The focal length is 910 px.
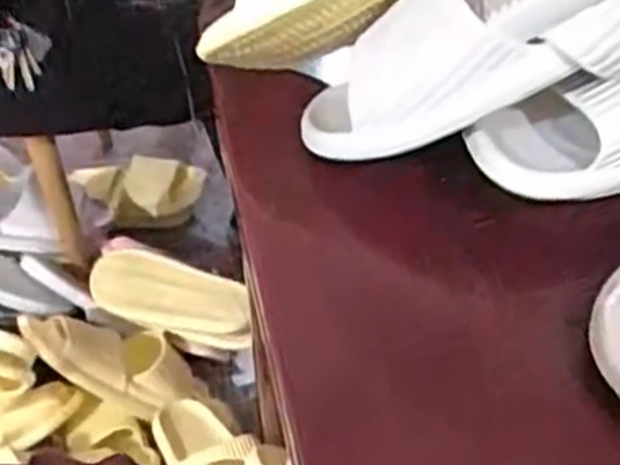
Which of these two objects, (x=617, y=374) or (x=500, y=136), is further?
(x=500, y=136)

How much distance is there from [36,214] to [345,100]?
0.968 meters

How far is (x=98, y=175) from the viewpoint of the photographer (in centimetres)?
161.7

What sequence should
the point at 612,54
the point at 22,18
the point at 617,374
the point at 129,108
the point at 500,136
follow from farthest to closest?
the point at 129,108 > the point at 22,18 > the point at 500,136 > the point at 612,54 > the point at 617,374

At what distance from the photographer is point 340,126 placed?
53.9cm

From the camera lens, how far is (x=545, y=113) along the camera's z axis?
1.792ft

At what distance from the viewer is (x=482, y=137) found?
1.696 feet

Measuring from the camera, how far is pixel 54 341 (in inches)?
46.50

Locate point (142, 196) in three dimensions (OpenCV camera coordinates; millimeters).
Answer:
(-280, -60, 1547)

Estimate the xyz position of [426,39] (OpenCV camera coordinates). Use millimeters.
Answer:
(65, -107, 511)

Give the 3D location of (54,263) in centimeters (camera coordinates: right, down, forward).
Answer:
(-39.7, 4.9, 143.3)

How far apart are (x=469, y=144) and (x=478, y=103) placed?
0.036 metres

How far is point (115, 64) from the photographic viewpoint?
3.730ft

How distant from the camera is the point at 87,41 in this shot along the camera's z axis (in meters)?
1.110

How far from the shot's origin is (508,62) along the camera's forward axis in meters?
0.483

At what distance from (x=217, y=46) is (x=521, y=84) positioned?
19.7 centimetres

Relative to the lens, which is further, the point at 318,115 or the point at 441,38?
the point at 318,115

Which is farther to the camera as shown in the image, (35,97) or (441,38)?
(35,97)

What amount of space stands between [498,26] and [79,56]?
0.749m

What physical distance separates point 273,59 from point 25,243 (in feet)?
2.968

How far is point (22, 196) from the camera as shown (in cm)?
139.7

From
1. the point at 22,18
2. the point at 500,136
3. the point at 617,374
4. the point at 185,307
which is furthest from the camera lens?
the point at 185,307

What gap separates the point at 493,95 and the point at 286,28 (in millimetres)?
143
